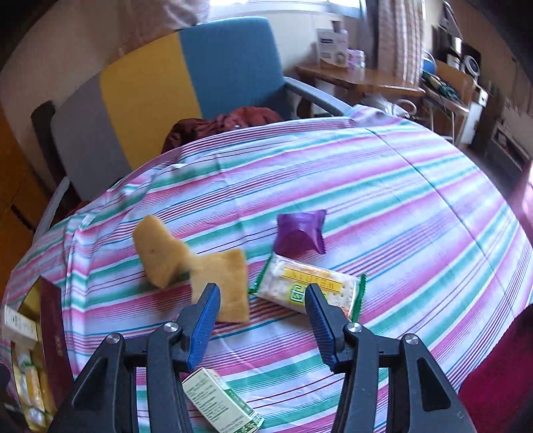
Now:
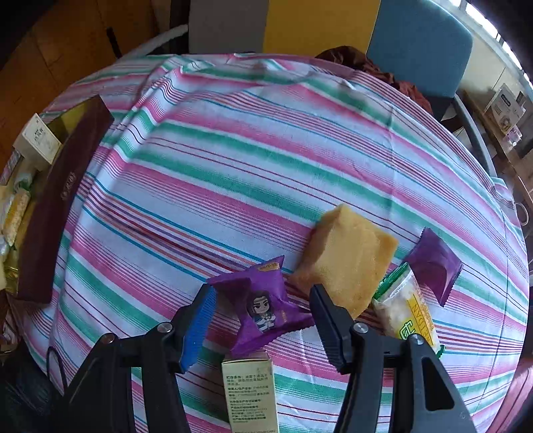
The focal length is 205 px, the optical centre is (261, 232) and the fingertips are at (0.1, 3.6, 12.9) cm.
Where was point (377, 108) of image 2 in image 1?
[204, 164]
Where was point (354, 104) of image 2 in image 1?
[187, 177]
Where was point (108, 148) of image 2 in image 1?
[68, 309]
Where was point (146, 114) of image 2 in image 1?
[77, 274]
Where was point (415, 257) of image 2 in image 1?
[279, 242]
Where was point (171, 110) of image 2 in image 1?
[90, 263]
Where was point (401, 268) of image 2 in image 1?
[268, 259]
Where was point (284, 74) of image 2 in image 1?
[138, 192]
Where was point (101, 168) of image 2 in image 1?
[71, 324]
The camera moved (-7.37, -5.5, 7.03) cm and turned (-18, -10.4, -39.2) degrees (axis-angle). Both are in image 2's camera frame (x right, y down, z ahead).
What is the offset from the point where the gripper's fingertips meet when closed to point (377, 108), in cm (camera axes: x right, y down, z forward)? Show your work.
Same point in image 1: (204, 164)
Lens distortion: too large to triangulate
Depth by eye ≈ 20.7 cm
Right of the camera ≈ 15.7 cm
Down from the camera ≈ -16.8 cm
Offset = (right, down, depth) − fingertips = (15.7, -16.8, 20.7) − (0.1, 3.6, 12.9) = (15.6, -20.4, 7.8) cm
Between the fingers? no
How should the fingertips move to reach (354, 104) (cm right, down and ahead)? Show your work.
Same point in image 1: (187, 177)
Lens distortion: too large to triangulate
Depth by eye ≈ 21.0 cm
Right of the camera ≈ 12.1 cm
Down from the camera ≈ -16.8 cm
Offset = (right, down, depth) − fingertips = (12.1, -16.8, 21.0) − (0.1, 3.6, 12.9) = (12.0, -20.4, 8.1) cm
Between the fingers? no
